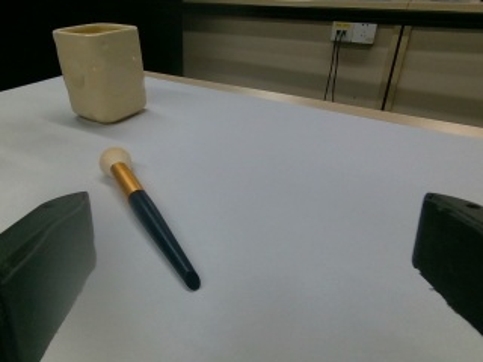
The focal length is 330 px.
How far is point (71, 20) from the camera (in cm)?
93.7
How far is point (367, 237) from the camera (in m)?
0.233
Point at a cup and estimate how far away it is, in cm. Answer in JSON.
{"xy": [97, 47], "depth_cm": 36.8}
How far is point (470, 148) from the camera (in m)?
0.348
